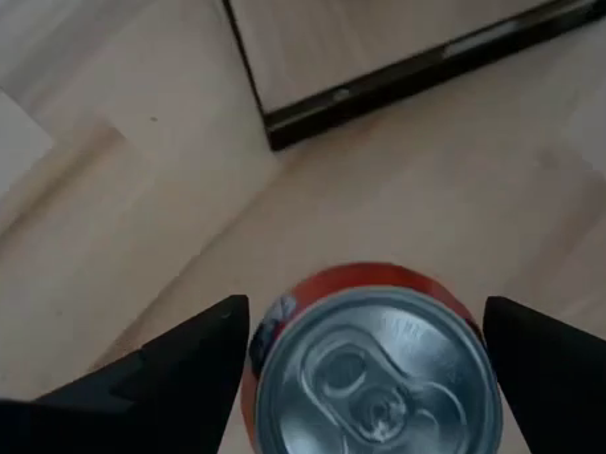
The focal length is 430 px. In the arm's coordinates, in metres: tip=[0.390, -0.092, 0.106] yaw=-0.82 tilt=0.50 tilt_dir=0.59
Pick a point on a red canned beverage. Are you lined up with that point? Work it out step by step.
Red canned beverage: pixel (373, 400)
Where the gripper would land: (370, 318)
Offset right in the picture: about -0.002 m
Offset up in the picture: about -0.018 m
Picture right, in the arm's axes = (cos(yaw), sin(yaw)) = (cos(-0.82), sin(-0.82)) = (0.682, -0.731)
Picture up, in the arm's axes = (-sin(yaw), cos(yaw)) = (0.731, 0.682)
Move = offset right * picture right + offset up * picture up = -0.002 * (0.682, -0.731) + (-0.018) * (0.731, 0.682) = (-0.015, -0.011) m
New position = tip + move = (0.390, -0.092) + (-0.015, -0.011) = (0.375, -0.103) m
Distance to move = sqrt((-0.015)^2 + (-0.011)^2) = 0.019 m
Lined up (within 0.02 m)? 0.019 < 0.02, so yes
